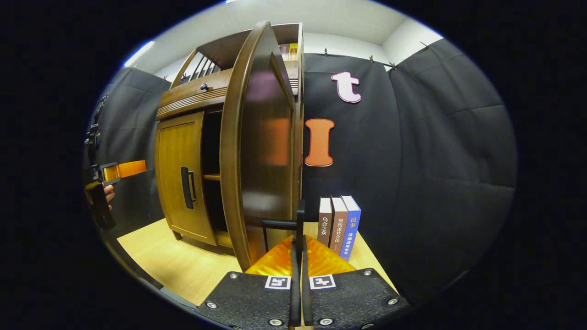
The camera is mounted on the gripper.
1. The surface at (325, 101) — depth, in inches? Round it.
35 in
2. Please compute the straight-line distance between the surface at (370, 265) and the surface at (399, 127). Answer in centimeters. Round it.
101 cm
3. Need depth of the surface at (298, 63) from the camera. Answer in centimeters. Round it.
33 cm
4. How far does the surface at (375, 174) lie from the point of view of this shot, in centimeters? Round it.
89 cm
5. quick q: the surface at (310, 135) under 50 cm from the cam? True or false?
false
